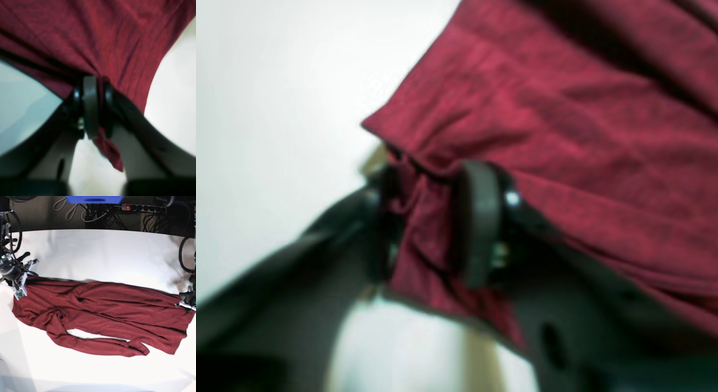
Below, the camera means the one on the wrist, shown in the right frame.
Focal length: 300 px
I'd like the distance from the camera to the spot at x=220, y=153.
(1) 310 mm (2) 190 mm (3) 116 mm (4) 506 mm
3
Distance from camera to the t-shirt at x=595, y=136: does it exceed 170 mm?
(1) Yes (2) No
2
Pick the farther one: the spot at x=437, y=199 or the spot at x=695, y=193.
(1) the spot at x=437, y=199 (2) the spot at x=695, y=193
2
I want to know how far the spot at x=666, y=143 is from the camera.
(1) 76 mm (2) 143 mm
2
From the camera, how far is the spot at x=409, y=352?
(1) 55 mm (2) 27 mm (3) 113 mm
3
Quick check: how far is the t-shirt at x=595, y=136 from the spot at x=220, y=153?
(1) 161 mm (2) 88 mm
1
